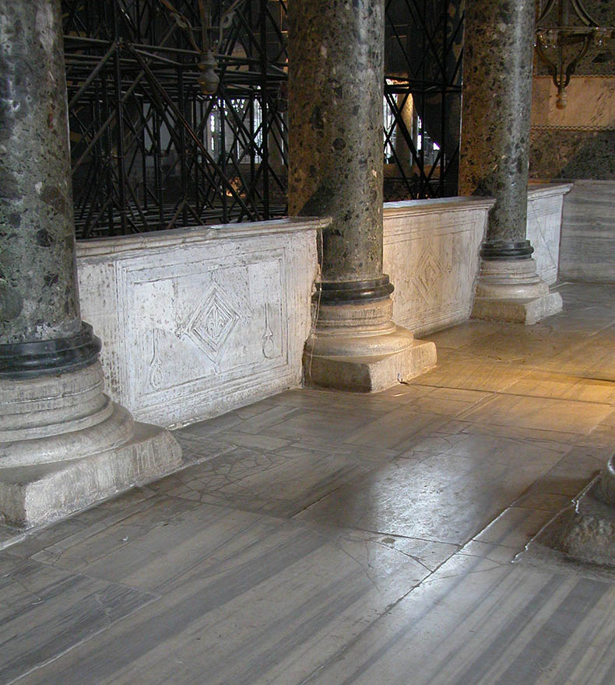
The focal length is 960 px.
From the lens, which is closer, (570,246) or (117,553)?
(117,553)

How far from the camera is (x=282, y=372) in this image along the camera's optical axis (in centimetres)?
529

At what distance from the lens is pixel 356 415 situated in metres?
4.77

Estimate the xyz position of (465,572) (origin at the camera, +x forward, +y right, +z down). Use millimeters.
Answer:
(2928, 483, 702)

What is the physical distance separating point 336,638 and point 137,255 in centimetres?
224

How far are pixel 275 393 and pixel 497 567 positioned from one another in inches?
96.1

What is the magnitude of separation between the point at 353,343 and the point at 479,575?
2593 millimetres

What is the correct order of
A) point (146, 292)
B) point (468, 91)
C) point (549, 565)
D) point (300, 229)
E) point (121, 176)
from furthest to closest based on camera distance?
point (121, 176)
point (468, 91)
point (300, 229)
point (146, 292)
point (549, 565)

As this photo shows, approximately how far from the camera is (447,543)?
316 centimetres

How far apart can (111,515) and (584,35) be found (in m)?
6.64

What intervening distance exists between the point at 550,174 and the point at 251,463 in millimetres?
7008

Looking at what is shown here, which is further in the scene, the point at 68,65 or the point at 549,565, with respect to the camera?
the point at 68,65

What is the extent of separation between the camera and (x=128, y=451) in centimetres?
369

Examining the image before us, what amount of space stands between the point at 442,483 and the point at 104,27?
10154 mm

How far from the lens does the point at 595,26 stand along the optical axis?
8367 mm

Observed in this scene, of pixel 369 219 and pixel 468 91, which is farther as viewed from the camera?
pixel 468 91

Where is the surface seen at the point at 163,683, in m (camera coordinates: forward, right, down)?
(2.32, -0.35, 0.82)

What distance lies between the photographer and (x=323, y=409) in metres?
4.92

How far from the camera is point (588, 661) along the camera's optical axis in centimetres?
239

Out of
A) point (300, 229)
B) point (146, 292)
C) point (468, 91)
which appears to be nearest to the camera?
point (146, 292)

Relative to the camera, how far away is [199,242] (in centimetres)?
459

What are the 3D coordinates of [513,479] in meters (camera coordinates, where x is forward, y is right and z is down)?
(3.80, 0.81, 0.54)

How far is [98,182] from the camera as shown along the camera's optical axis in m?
9.71
